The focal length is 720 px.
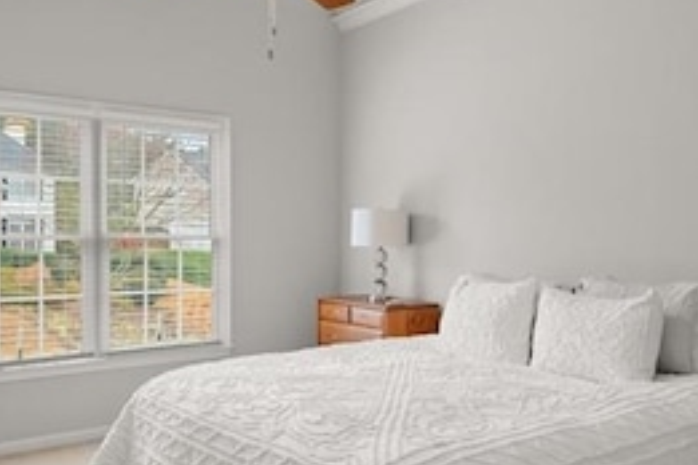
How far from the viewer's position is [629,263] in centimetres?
353

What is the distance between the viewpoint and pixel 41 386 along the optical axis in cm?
440

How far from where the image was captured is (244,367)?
304cm

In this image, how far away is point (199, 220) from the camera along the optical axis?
16.5 ft

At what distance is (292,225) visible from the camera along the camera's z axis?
17.5ft

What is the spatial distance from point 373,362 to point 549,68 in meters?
1.94

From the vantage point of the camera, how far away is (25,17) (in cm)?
429

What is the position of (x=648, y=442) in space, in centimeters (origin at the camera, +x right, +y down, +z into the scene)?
(91, 64, 212)

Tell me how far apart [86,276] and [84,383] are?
65 cm

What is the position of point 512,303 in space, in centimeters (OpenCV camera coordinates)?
(80, 34, 343)

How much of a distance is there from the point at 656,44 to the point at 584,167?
2.32ft

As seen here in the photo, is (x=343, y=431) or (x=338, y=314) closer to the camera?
(x=343, y=431)

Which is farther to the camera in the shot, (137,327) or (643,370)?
(137,327)

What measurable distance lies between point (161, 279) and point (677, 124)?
329 cm

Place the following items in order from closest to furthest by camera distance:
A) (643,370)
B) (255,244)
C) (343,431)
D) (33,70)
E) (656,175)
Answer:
(343,431), (643,370), (656,175), (33,70), (255,244)

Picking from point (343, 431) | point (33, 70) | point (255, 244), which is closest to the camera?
point (343, 431)

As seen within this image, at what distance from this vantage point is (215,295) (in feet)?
16.7

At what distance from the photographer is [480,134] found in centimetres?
440

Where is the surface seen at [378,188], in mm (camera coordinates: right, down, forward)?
(233, -316, 5191)

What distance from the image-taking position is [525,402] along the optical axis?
8.12ft

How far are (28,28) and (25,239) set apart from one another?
121 centimetres

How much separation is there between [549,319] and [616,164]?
38.2 inches

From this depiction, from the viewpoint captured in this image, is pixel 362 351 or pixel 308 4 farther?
pixel 308 4
